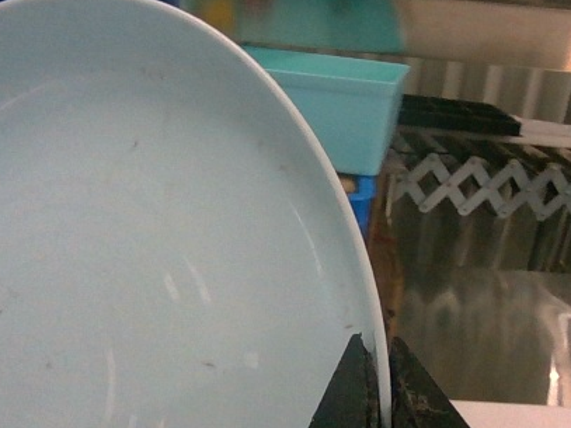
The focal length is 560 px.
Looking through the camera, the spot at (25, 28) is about 13.7 centimeters away.
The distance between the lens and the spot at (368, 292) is 9.4 centimeters.
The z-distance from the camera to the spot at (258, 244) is 11.4 centimeters.
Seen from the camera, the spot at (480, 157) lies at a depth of 145.7 centimeters.
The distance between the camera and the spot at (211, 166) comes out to 12.6 centimeters.
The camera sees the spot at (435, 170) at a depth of 143.6 centimeters.
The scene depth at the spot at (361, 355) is 8.6 centimeters.
